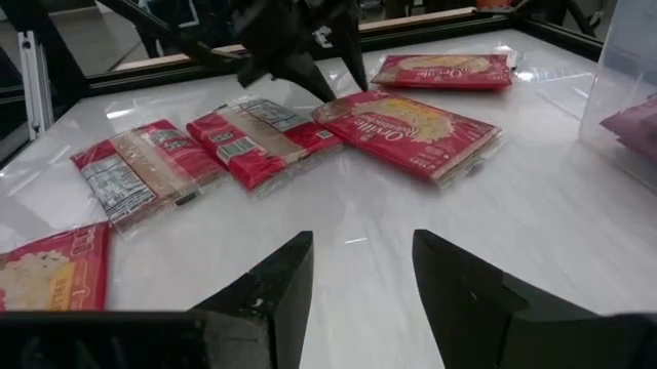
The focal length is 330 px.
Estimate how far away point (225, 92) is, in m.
0.456
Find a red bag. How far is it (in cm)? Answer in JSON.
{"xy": [147, 168], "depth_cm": 30.0}
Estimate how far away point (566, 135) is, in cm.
29.6
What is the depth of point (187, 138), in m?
0.348
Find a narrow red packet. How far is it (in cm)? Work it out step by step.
Pixel: (477, 72)
Edge pixels: (379, 71), (509, 71)
Size in pixels = 509 - 379 = 130 px
Physical size ~ 15.1 cm
Depth = focal length * physical size / size in pixels = 330 * 15.1 / 130 = 38.3 cm
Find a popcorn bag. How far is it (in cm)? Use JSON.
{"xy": [432, 141], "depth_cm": 28.6}
